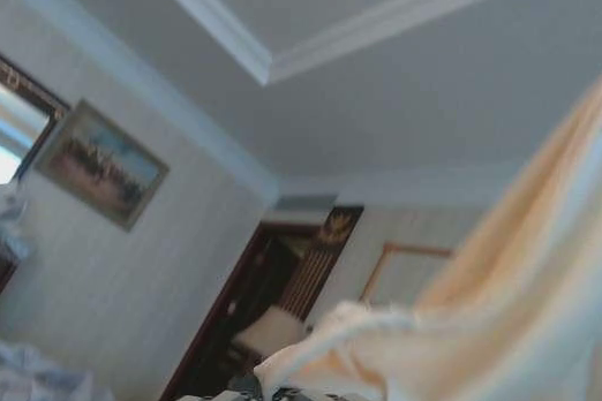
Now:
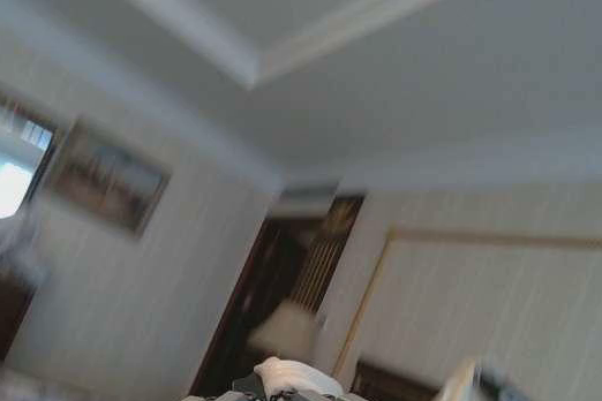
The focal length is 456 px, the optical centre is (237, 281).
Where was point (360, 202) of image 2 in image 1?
[358, 215]
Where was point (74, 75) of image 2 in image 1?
[84, 54]
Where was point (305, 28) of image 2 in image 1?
[325, 30]
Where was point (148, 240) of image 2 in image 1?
[139, 230]
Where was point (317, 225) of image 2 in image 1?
[312, 234]
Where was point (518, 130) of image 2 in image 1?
[522, 155]
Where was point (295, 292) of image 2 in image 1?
[284, 299]
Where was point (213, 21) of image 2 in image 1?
[234, 15]
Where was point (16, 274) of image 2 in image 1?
[1, 244]
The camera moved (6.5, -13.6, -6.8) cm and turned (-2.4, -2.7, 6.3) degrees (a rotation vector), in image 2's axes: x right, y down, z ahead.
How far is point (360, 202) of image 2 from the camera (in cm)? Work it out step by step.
Same point in image 1: (358, 215)
Lens distortion: small
Corrected for the turn = (358, 215) rotated by (2.4, 2.7, -6.3) degrees = (373, 180)
Parallax in y = 180 - 202 = -22 px
Pixels from centre = 180 - 281 = -101 px
Depth = (focal length * move down - pixels from centre * move ahead) / parallax = (456 * (-13.6) - (-101) * (-6.8)) / (-22) = (-6201.6 - 686.8) / (-22) = -6888.4 / (-22) = 313.1 cm
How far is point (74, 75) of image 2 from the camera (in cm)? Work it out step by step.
Same point in image 1: (84, 54)
Lens distortion: small
Corrected for the turn = (84, 54) rotated by (2.4, 2.7, -6.3) degrees = (80, 51)
Parallax in y = 51 - 75 = -24 px
Pixels from centre = 51 - 281 = -230 px
Depth = (focal length * move down - pixels from centre * move ahead) / parallax = (456 * (-13.6) - (-230) * (-6.8)) / (-24) = (-6201.6 - 1564) / (-24) = -7765.6 / (-24) = 323.6 cm
